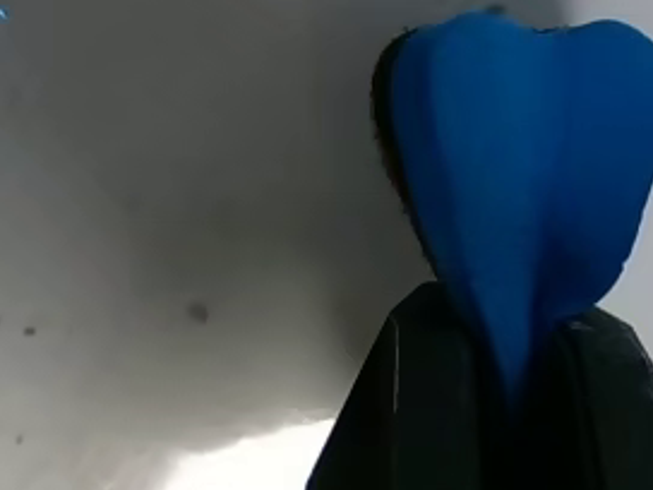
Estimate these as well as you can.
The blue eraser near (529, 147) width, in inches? 1 in
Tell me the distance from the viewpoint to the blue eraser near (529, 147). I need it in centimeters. 11 cm
